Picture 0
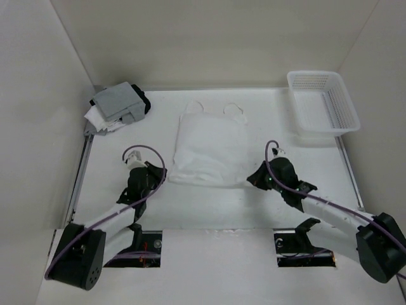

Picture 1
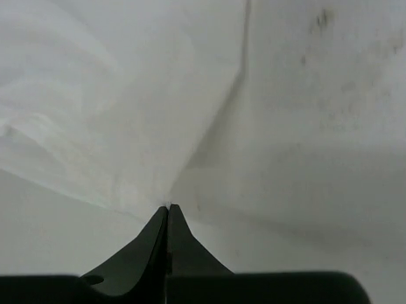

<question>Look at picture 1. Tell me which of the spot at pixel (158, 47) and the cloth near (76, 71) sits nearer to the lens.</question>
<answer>spot at pixel (158, 47)</answer>
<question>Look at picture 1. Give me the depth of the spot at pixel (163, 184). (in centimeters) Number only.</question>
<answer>21</answer>
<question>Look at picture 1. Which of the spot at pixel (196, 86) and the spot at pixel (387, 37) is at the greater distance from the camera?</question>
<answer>spot at pixel (196, 86)</answer>
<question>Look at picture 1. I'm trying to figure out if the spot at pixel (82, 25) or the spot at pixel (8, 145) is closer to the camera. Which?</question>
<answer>spot at pixel (82, 25)</answer>
